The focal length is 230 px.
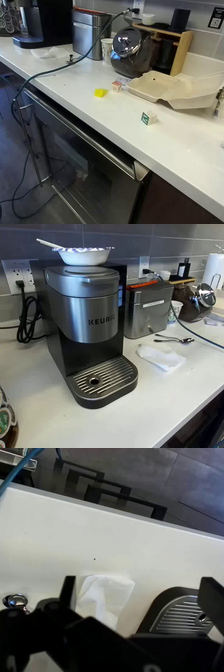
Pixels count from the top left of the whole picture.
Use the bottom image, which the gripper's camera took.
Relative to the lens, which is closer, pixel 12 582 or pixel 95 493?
pixel 12 582

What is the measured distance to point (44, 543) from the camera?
0.395 meters

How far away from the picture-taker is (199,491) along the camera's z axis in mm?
1936

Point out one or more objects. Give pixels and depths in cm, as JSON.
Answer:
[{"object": "napkin", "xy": [108, 594], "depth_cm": 50.2}]

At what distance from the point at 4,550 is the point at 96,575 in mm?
182

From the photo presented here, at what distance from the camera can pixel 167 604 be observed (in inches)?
21.97

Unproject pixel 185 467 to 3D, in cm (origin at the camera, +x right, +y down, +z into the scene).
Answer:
(55.3, -70.8, 179.5)

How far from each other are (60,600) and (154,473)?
1781 mm

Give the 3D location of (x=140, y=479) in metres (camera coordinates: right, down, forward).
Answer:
(0.210, -0.600, 1.721)

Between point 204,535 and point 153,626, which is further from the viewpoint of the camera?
point 153,626

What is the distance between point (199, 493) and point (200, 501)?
0.066 m

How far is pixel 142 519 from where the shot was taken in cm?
44.6

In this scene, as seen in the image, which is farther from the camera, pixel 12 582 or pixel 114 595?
pixel 114 595

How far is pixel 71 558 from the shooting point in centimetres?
42.9

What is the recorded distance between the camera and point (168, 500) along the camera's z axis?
1.882m

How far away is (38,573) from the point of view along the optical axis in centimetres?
42.1

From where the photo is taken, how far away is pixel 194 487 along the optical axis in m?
1.905

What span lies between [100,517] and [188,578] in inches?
11.15
